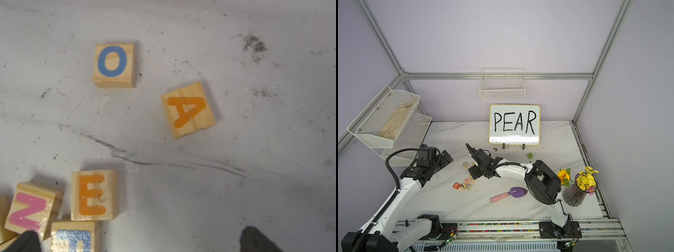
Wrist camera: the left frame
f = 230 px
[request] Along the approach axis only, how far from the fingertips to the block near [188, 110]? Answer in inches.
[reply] 3.1
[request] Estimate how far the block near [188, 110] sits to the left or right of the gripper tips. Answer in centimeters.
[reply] right 3.4
